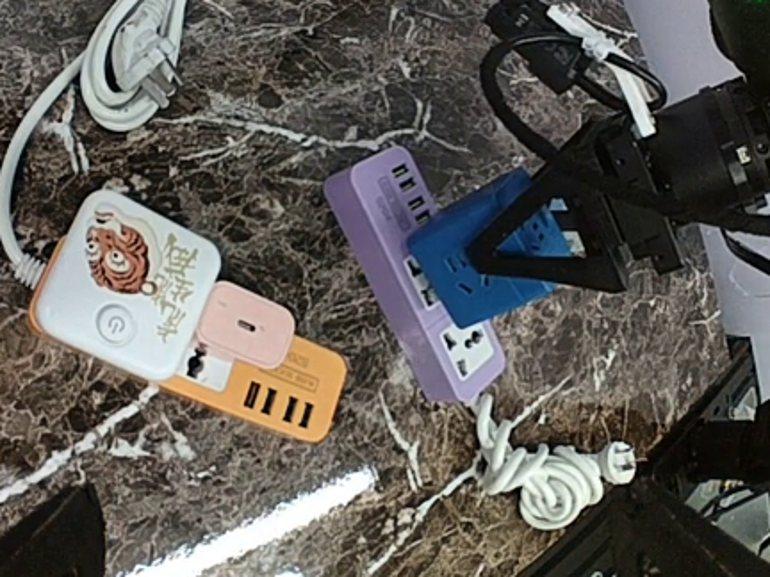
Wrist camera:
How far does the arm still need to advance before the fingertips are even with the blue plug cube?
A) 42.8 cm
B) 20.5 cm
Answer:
B) 20.5 cm
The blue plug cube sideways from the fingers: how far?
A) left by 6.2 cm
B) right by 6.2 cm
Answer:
B) right by 6.2 cm
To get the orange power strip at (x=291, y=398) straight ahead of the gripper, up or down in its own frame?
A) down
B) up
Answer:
A) down
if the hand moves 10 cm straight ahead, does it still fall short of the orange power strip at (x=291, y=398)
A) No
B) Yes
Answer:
B) Yes
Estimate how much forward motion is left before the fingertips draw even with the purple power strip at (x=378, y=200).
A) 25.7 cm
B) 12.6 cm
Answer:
A) 25.7 cm
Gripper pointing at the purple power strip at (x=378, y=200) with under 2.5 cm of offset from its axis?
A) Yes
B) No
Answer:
B) No
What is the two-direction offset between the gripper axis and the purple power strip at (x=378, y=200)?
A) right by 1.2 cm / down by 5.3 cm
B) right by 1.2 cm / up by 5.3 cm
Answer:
A) right by 1.2 cm / down by 5.3 cm
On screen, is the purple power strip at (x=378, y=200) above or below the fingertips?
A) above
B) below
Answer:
A) above
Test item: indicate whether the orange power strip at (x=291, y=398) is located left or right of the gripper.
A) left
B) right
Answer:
A) left
